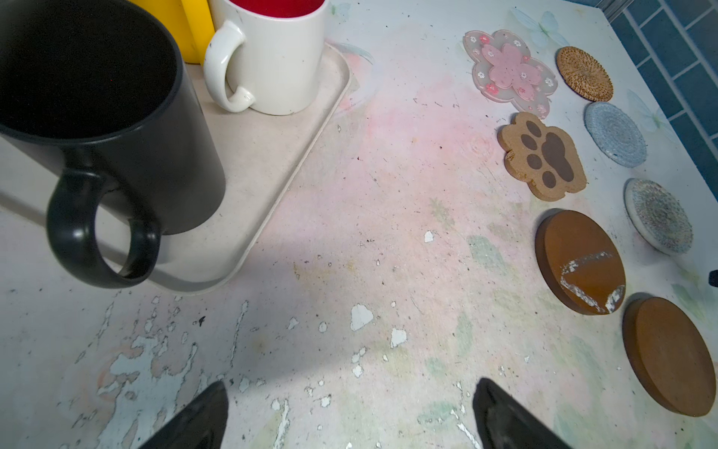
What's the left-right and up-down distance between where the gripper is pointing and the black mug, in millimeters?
Adjust 99 mm to the left and 70 mm up.
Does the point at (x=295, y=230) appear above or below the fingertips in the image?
The point at (x=295, y=230) appears above the fingertips in the image.
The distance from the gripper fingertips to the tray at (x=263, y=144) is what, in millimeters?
roughly 199 mm
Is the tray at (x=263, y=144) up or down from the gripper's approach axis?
In the gripper's own frame, the vertical direction toward the tray at (x=263, y=144) is up.
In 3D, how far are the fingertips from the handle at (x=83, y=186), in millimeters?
The fingertips are 136 mm from the handle at (x=83, y=186).
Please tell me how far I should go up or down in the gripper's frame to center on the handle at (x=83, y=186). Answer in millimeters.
The gripper's vertical error to the handle at (x=83, y=186), expressed in its own frame, is 59 mm up.
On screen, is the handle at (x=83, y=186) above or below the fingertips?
The handle at (x=83, y=186) appears above the fingertips in the 2D image.
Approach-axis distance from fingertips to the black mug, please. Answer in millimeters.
48 mm forward.
